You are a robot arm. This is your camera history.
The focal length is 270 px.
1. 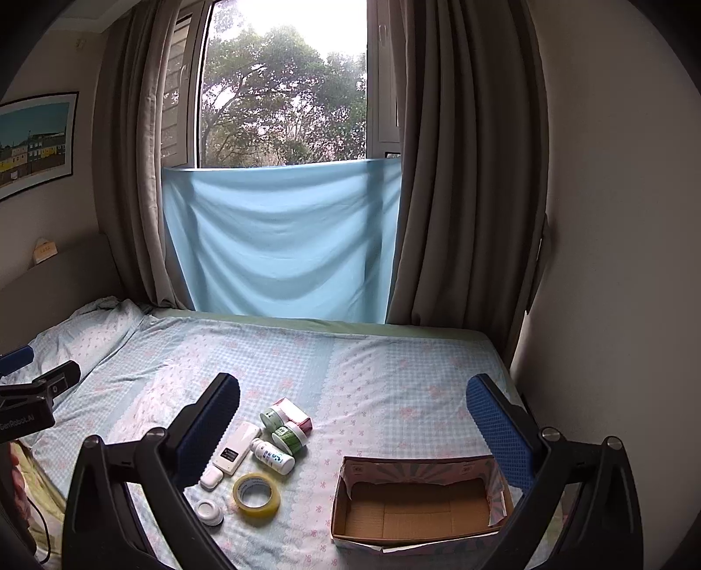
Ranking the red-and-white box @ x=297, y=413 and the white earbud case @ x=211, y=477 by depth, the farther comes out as the red-and-white box.
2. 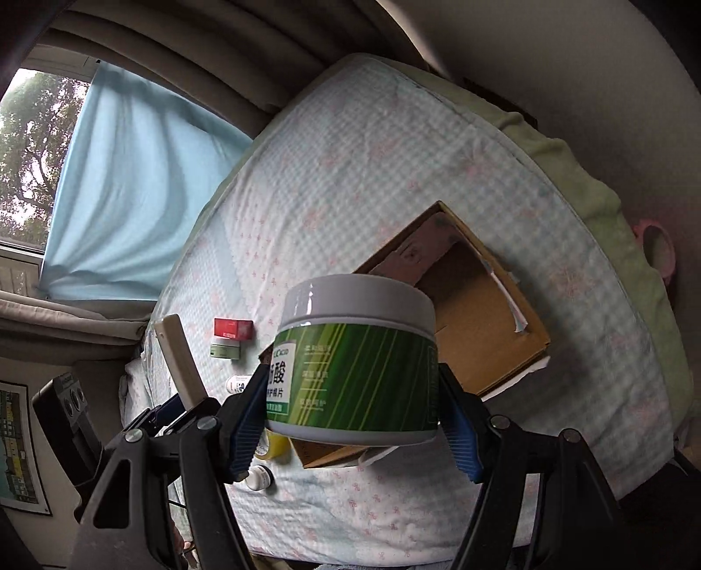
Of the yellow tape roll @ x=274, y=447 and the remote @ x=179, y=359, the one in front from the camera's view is the remote.
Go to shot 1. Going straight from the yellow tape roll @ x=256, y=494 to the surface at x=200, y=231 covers 119.5 cm.
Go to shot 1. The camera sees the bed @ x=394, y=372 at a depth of 79.3 cm.
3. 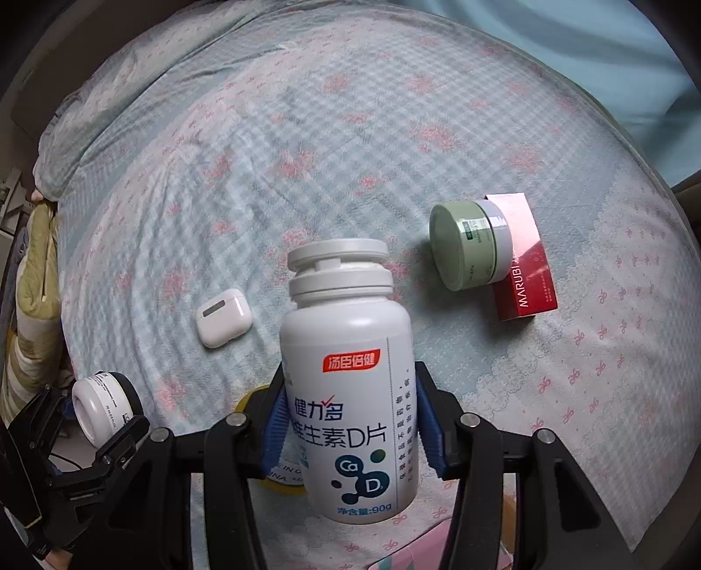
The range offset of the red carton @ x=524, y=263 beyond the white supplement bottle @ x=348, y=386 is 9.8 cm.
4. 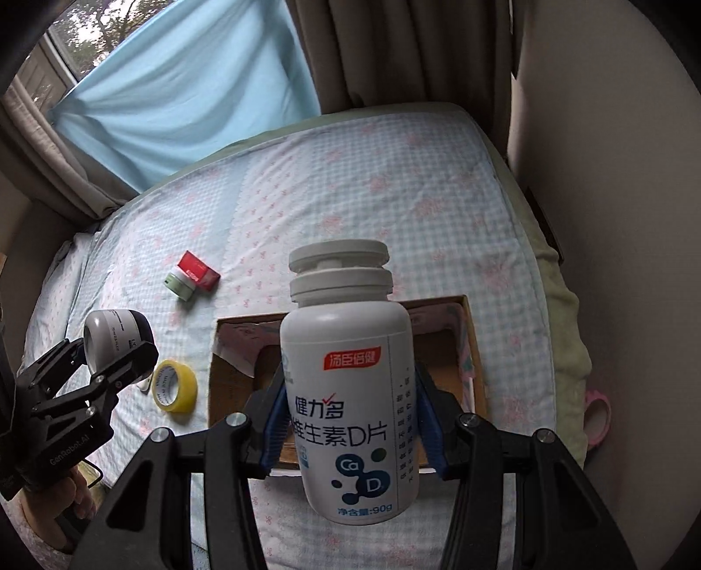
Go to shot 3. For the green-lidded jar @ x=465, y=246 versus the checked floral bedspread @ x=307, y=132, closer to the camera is the green-lidded jar.
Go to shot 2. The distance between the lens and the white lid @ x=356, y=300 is 8.6 cm.
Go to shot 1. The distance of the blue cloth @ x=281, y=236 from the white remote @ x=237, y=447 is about 89.1 cm.
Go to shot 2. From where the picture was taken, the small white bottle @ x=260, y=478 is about 43.7 cm away.
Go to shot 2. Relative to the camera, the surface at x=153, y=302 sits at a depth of 121.7 cm.
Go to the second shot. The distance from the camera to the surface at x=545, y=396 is 22.9 cm.
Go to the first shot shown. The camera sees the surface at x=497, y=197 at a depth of 80.6 cm.
